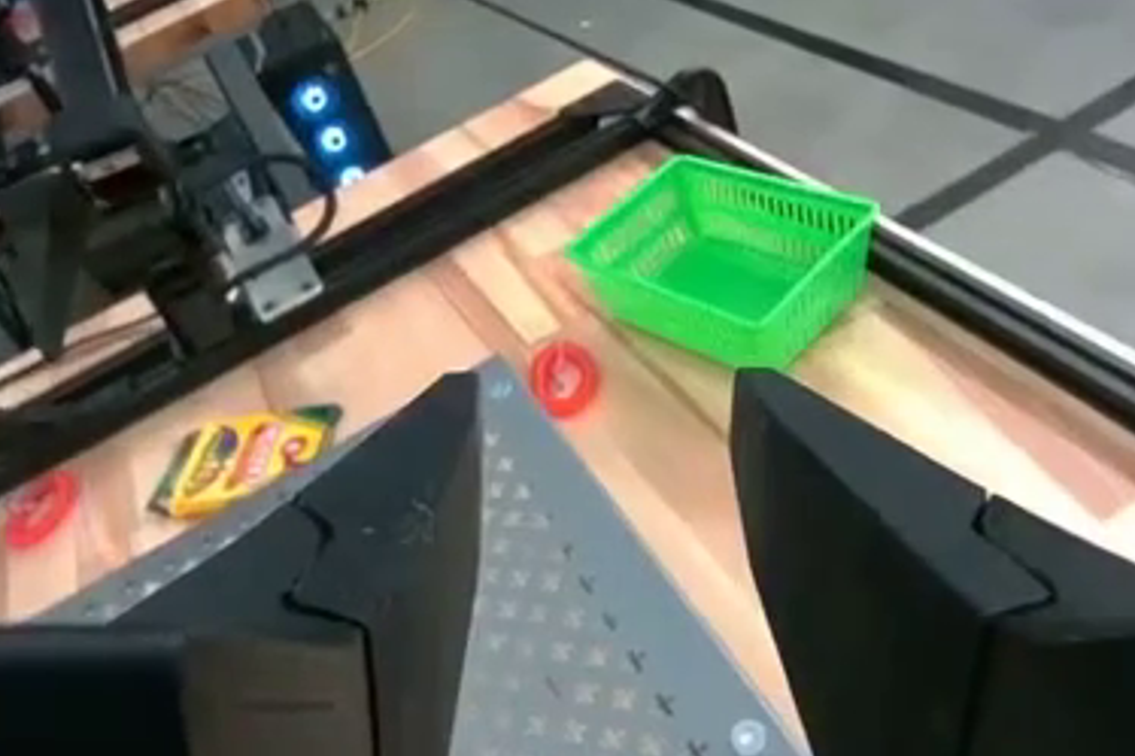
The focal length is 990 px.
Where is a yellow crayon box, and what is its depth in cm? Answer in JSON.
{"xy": [244, 450], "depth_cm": 62.8}
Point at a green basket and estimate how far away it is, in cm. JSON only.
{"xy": [723, 262], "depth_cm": 63.0}
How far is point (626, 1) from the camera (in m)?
3.263
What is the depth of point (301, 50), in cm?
217.7
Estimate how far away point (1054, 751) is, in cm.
5.4
